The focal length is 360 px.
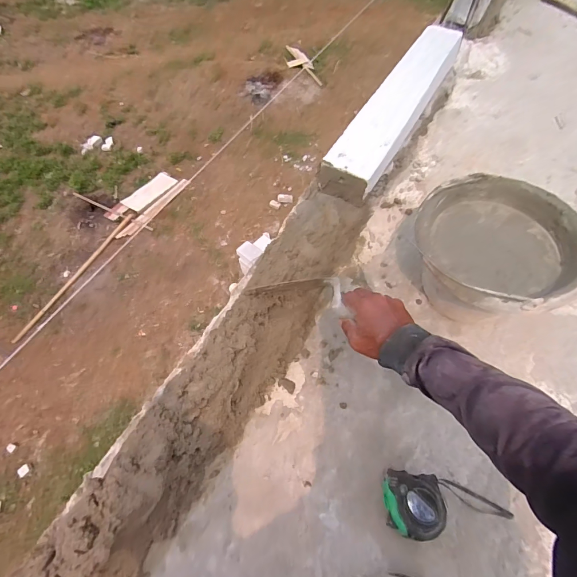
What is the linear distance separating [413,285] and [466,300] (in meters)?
0.181

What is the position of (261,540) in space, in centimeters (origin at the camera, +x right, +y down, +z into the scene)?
(-3.7, 34.6, 49.3)

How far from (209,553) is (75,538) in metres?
0.169

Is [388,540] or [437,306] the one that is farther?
[437,306]

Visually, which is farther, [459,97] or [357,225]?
[459,97]

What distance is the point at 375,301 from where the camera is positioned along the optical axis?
19.45 inches

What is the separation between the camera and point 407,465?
0.545 m

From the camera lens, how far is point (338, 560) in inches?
18.97

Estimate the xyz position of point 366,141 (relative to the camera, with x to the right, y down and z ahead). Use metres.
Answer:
(0.153, -0.291, 0.707)

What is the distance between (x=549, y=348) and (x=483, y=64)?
0.856 metres

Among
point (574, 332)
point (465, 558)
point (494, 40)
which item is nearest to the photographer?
point (465, 558)

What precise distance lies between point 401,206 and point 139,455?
2.184ft

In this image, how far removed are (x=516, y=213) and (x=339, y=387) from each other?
419mm

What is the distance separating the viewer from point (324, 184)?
0.711 m

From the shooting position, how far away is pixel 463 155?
847mm

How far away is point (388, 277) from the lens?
689 mm

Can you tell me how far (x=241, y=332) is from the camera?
0.573m

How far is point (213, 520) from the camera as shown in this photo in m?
0.502

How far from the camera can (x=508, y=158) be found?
846 mm

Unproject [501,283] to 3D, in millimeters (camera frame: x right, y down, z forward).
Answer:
(329, -8, 554)

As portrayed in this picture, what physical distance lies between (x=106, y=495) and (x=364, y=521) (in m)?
0.352

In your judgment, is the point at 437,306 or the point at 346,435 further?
the point at 437,306

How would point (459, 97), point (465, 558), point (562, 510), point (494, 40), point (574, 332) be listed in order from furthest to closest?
point (494, 40) > point (459, 97) > point (574, 332) > point (465, 558) > point (562, 510)
